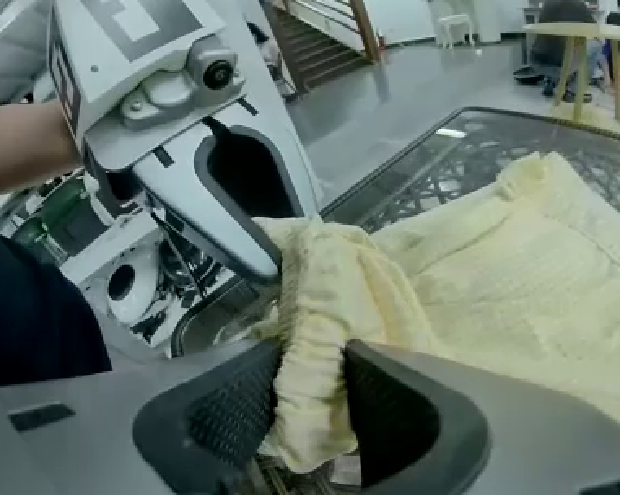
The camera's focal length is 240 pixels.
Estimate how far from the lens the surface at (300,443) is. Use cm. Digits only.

8.7

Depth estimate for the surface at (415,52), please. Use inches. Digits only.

113.5

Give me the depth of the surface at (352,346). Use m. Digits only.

0.102

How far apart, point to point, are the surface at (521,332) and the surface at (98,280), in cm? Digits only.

151.3

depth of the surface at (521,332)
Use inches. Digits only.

5.1

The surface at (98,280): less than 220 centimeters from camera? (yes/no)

Yes

